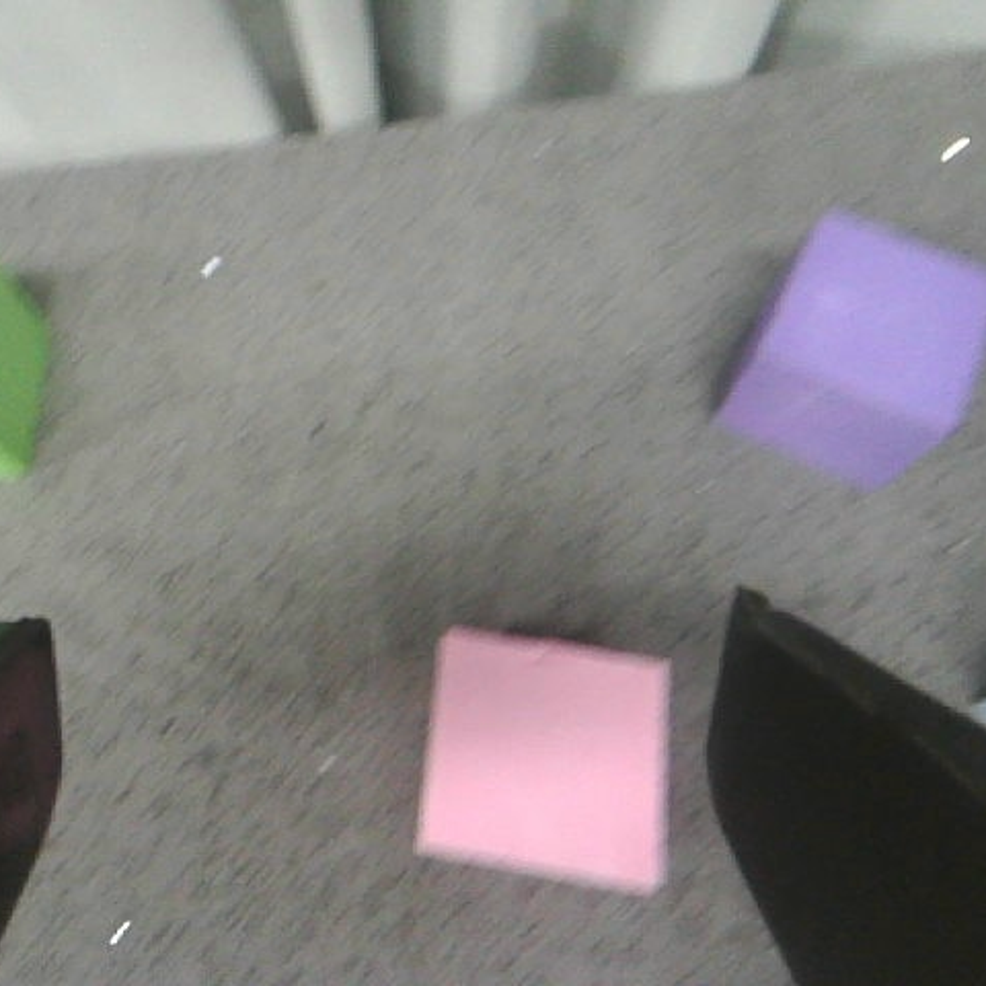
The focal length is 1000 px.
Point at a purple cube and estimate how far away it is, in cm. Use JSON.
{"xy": [857, 374], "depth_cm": 31.0}
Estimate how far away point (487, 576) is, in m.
0.35
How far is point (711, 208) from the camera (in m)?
0.40
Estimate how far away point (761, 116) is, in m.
0.42
